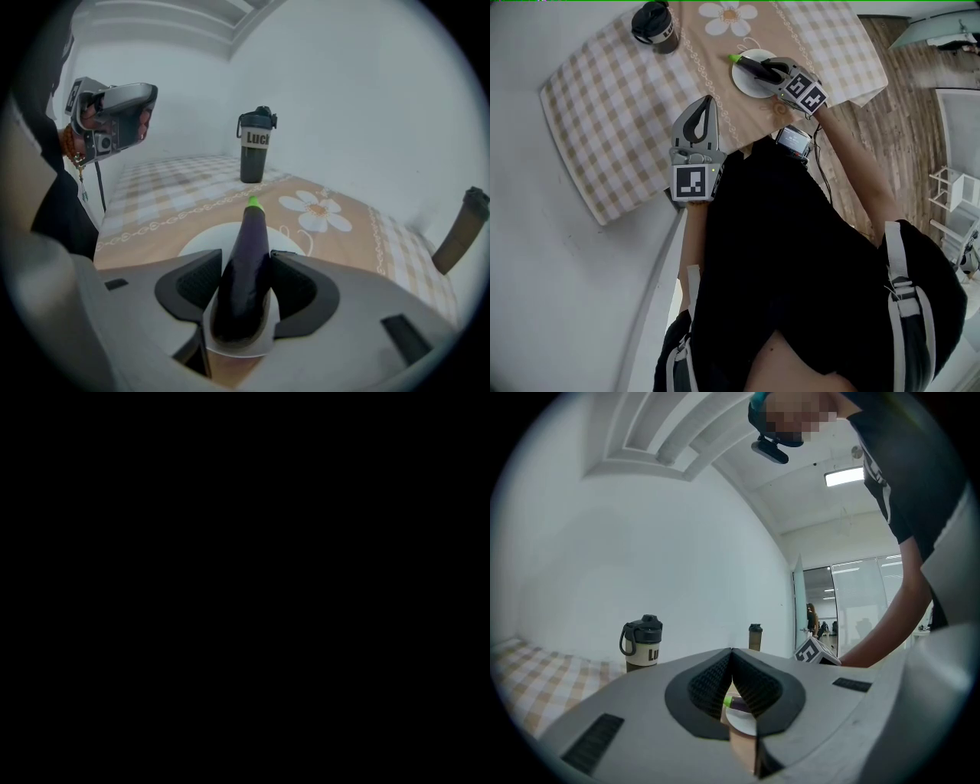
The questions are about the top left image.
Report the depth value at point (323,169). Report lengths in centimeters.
It's about 38.9 cm away.
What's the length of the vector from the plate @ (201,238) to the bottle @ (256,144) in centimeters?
approx 24.9 cm
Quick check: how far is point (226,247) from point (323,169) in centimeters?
Roughly 43.9 cm.
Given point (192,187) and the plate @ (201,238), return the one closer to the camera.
The plate @ (201,238) is nearer.
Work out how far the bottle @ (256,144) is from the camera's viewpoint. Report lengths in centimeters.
I'd say 28.3 cm.
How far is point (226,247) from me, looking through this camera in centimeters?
Approximately 14.0 cm.
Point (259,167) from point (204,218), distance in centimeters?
21.2 cm or so.
